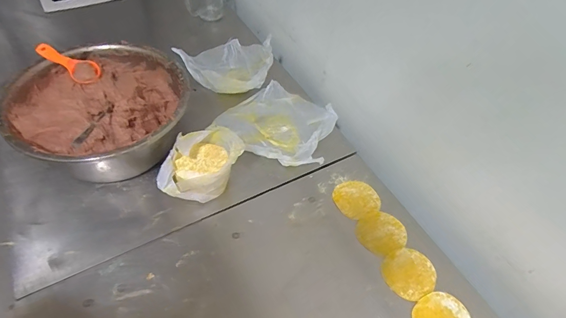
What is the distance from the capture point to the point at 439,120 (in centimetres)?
71.6

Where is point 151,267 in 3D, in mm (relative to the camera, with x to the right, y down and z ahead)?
(-195, 161, 522)

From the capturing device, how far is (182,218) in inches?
22.84

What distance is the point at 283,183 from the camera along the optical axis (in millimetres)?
643

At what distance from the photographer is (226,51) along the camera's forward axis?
32.73 inches

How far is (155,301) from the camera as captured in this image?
49.6 cm

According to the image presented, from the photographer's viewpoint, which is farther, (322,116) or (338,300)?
(322,116)

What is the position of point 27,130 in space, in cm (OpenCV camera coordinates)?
(-40.1, -4.5, 55.2)

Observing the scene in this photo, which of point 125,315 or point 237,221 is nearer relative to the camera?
point 125,315

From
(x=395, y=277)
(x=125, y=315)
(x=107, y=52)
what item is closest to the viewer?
(x=125, y=315)

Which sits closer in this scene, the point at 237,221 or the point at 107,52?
the point at 237,221

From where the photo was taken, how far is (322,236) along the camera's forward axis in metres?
0.580

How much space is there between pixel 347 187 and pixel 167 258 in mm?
327

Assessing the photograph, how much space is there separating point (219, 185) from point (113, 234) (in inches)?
7.13

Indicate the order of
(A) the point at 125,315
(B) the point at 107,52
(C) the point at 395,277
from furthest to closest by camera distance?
1. (B) the point at 107,52
2. (C) the point at 395,277
3. (A) the point at 125,315

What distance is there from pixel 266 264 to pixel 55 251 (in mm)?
321

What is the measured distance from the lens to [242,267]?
539 mm

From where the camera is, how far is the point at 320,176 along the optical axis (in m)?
0.654

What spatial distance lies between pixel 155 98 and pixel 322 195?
0.354 m

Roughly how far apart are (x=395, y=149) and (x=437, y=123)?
10.2 cm

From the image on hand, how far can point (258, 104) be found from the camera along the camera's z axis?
2.453 ft

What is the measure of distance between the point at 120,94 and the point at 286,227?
1.152ft

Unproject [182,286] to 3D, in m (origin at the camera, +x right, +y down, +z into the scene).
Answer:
(-0.146, 0.186, 0.511)
